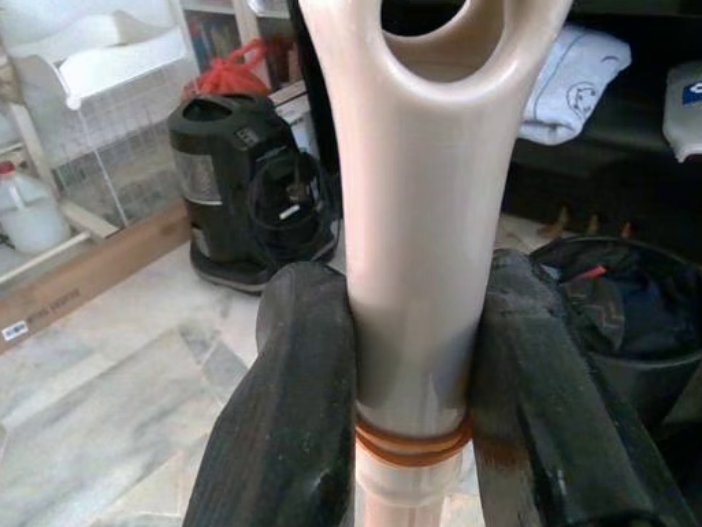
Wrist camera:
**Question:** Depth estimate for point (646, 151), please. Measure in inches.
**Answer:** 30.9 inches

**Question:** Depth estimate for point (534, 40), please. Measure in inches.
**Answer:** 2.5 inches

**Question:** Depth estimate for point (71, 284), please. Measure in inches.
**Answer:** 51.9 inches

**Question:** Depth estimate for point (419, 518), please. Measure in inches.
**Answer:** 4.5 inches

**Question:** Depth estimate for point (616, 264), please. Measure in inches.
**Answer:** 33.1 inches

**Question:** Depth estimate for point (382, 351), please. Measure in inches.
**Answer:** 3.3 inches

